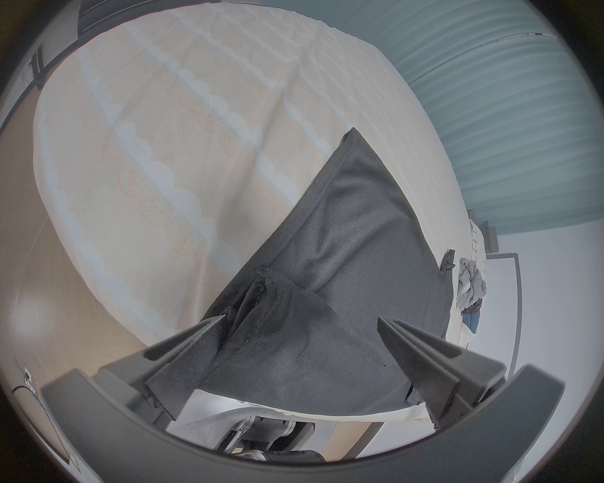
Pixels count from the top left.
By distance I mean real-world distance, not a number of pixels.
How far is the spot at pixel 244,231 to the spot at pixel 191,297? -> Approximately 2.4 inches.
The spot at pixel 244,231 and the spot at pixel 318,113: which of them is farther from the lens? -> The more distant is the spot at pixel 318,113.
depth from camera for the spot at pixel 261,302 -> Estimated at 4.5 inches.
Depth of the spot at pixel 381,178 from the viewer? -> About 8.1 inches.
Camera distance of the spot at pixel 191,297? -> Estimated at 3.7 inches.
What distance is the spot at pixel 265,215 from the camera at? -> I'd estimate 5.0 inches.
